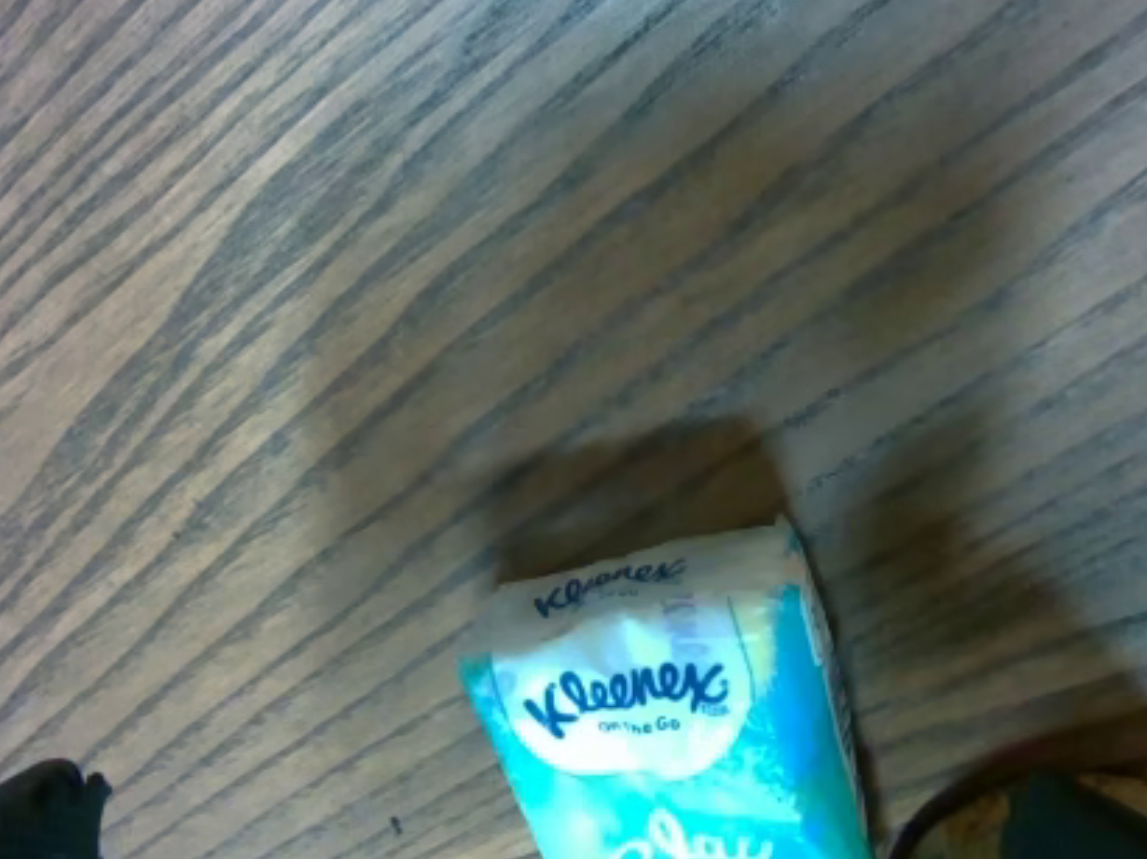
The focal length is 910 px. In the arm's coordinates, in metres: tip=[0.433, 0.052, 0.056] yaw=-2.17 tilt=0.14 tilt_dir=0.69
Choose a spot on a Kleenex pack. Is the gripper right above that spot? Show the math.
Kleenex pack: at (647, 670)
Where the gripper would land: (609, 627)
Offset right in the image: about 0.006 m
Offset up in the image: about -0.005 m
Image right, in the arm's axes = (cos(yaw), sin(yaw)) = (cos(-2.17), sin(-2.17)) = (-0.564, -0.826)
Image up, in the arm's axes = (-sin(yaw), cos(yaw)) = (0.826, -0.564)
Move = offset right * image right + offset up * image up = 0.006 * (-0.564, -0.826) + (-0.005) * (0.826, -0.564) = (-0.008, -0.002) m
Goal = tip + move = (0.433, 0.052) + (-0.008, -0.002) = (0.425, 0.050) m
Length of the move = sqrt((-0.008)^2 + (-0.002)^2) = 0.008 m
Lined up (within 0.02 m)? 0.008 < 0.02, so yes
